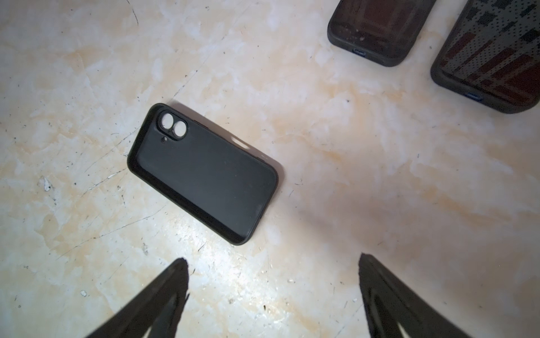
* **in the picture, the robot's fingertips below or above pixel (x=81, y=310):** above
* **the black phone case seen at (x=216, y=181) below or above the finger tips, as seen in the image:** above
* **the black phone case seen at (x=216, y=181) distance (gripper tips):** 11.0 cm
